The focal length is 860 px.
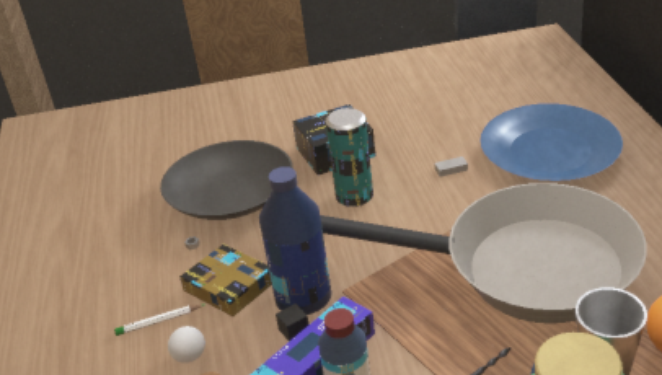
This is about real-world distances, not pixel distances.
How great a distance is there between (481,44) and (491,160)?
41.6 cm

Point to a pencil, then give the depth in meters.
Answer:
(155, 320), 1.060 meters

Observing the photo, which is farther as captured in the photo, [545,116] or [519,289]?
[545,116]

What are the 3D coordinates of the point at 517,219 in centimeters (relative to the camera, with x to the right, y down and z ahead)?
(24.7, 4.3, 112.3)

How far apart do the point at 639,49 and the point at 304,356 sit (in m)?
0.84

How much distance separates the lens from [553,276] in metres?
1.03

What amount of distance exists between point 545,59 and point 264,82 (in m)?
0.50

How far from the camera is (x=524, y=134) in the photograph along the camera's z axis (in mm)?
1299

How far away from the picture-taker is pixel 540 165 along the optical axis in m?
1.23

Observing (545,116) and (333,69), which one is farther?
(333,69)

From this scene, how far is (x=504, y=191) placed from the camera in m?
1.12

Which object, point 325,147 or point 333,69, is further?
point 333,69

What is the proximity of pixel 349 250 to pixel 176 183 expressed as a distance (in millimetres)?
288

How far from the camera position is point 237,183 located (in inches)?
50.30

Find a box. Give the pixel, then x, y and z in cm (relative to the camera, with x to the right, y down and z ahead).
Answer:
[227,279], at (-12.3, 11.1, 107.5)

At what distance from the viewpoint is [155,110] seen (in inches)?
58.55

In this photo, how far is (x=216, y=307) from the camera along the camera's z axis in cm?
107.2

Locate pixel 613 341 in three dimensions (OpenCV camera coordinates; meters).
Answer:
(0.280, 0.154, 0.829)

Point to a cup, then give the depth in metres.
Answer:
(613,320), 0.896 metres

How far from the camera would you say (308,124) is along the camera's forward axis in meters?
1.30
